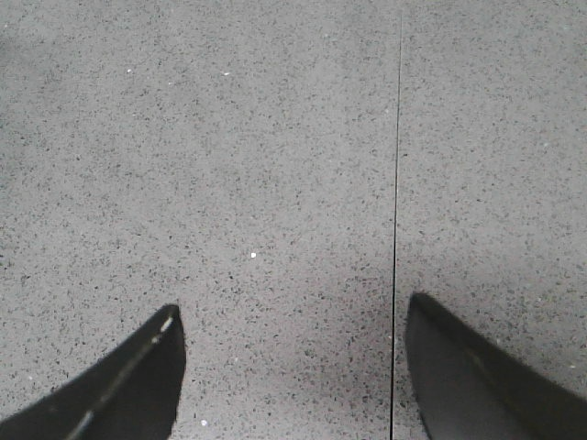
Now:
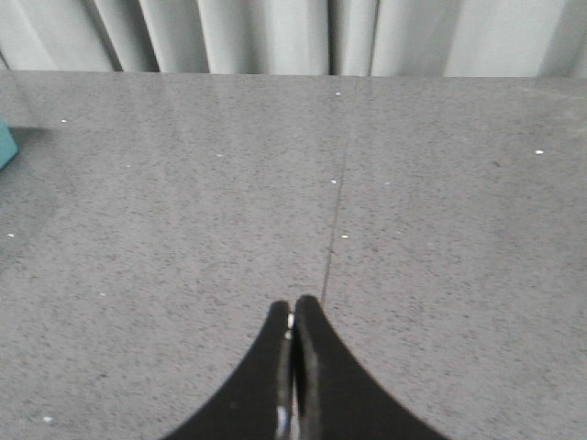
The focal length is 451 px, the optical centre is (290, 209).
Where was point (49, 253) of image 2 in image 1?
[34, 242]
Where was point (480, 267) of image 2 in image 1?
out of view
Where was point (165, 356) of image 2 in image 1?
[208, 385]
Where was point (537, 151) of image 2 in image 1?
out of view
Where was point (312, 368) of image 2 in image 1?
on the gripper
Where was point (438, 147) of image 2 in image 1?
[530, 43]
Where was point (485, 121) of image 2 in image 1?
out of view
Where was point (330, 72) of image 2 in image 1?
out of view
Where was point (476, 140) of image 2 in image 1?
[581, 30]
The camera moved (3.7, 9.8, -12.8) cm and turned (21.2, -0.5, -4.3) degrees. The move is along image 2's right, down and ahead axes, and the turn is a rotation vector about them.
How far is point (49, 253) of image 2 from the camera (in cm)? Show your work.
Match in image 1: (34, 242)
Lens distortion: small
With the camera's turn undone = (34, 242) rotated by (-21.2, 0.5, 4.3) degrees = (7, 400)
Disparity in y = 400 − 253 = 147 px
Pixels from centre = 400 − 209 = 191 px
Depth = (focal length × move down − pixels from centre × move ahead) / disparity = (451 × 9.8 − 191 × (-12.8)) / 147 = (4419.8 − (-2444.8)) / 147 = 6864.6 / 147 = 46.7 cm
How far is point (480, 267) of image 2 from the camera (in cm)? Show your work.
Match in image 1: out of view, so can't triangulate
Depth ≈ 41.0 cm
